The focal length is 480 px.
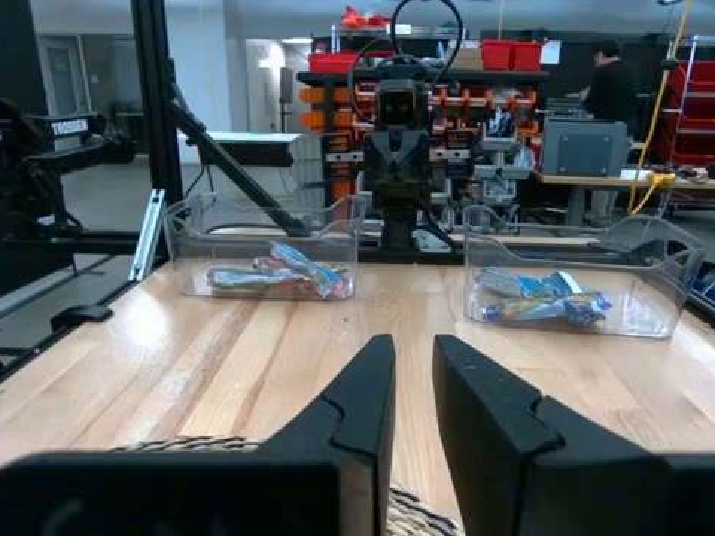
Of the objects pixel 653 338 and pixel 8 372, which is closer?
pixel 8 372

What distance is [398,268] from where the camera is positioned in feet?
2.44

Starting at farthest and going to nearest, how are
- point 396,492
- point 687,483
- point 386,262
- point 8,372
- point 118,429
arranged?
point 386,262 → point 8,372 → point 118,429 → point 396,492 → point 687,483

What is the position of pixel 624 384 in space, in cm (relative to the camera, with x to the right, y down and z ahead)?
(24.9, 10.9, 44.0)

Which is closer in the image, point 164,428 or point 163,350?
point 164,428

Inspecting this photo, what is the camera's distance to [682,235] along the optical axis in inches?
22.34

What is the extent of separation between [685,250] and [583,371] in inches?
8.41

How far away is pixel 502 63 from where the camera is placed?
2.34m

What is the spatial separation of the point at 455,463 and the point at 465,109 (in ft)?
8.17

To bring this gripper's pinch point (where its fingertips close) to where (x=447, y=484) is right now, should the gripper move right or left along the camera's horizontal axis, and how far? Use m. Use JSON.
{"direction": "right", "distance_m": 0.048}

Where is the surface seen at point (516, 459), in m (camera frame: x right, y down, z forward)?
(0.021, 0.025, 0.062)

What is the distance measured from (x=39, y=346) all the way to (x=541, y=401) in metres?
0.56

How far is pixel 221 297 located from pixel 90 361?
188 millimetres

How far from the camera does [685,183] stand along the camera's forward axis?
2329 mm

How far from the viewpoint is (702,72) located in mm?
4417

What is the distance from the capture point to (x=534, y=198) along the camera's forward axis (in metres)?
2.65

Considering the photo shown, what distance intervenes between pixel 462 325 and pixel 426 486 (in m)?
0.26

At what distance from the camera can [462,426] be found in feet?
0.27

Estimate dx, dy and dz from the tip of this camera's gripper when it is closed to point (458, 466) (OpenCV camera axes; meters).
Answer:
(0.005, 0.017, -0.022)

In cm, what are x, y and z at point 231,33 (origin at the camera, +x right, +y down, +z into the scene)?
(-126.5, -236.4, 488.1)

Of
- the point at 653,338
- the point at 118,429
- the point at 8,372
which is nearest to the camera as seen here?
the point at 118,429

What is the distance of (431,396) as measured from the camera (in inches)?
16.55

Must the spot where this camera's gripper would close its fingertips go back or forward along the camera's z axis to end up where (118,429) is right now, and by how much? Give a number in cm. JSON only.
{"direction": "forward", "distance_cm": 26.5}

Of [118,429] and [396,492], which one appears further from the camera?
[118,429]

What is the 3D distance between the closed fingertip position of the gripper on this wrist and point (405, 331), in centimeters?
44.0

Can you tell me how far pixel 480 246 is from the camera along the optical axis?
556 millimetres

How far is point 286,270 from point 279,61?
190.99 inches
